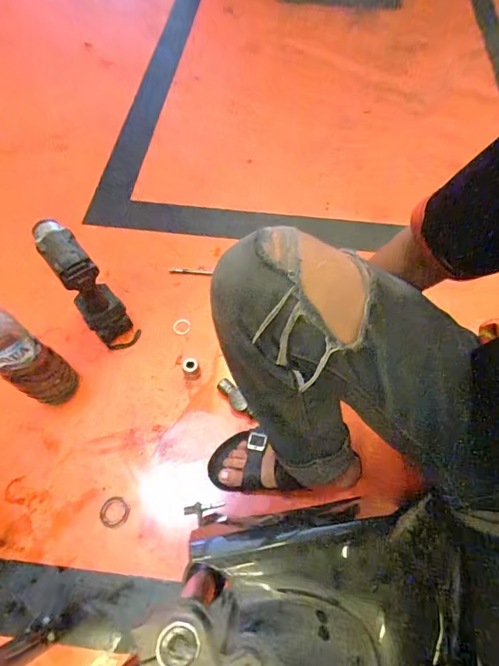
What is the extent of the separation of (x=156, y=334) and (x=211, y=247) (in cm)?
27.8

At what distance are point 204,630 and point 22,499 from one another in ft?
2.006

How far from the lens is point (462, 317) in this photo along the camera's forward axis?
520 millimetres

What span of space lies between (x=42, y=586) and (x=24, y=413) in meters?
0.318

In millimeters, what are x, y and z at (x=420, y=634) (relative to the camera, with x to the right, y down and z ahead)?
(146, 257, 306)

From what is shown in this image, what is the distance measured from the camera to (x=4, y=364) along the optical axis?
22.71 inches

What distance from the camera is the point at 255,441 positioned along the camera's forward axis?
0.671 m

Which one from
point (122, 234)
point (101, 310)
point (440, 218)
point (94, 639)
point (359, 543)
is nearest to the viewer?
point (359, 543)

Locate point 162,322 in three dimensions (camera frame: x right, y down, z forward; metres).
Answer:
(-0.203, -0.023, 0.869)

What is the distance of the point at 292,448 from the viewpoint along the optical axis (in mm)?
540

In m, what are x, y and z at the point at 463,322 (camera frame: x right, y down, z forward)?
(0.303, -0.015, 0.523)

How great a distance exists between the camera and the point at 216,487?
2.237 feet

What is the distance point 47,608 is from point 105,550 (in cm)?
11.9

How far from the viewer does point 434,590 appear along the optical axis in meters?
0.327

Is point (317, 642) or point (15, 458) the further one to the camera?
point (15, 458)

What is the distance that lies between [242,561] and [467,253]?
1.082ft

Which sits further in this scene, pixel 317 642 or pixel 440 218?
pixel 440 218

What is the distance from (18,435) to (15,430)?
0.046 feet

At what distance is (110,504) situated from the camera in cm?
66.4

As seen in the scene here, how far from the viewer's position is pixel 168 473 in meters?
0.687

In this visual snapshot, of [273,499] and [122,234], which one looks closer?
[273,499]

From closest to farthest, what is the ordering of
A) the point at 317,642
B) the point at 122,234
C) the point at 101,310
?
1. the point at 317,642
2. the point at 101,310
3. the point at 122,234

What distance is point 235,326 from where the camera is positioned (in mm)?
346
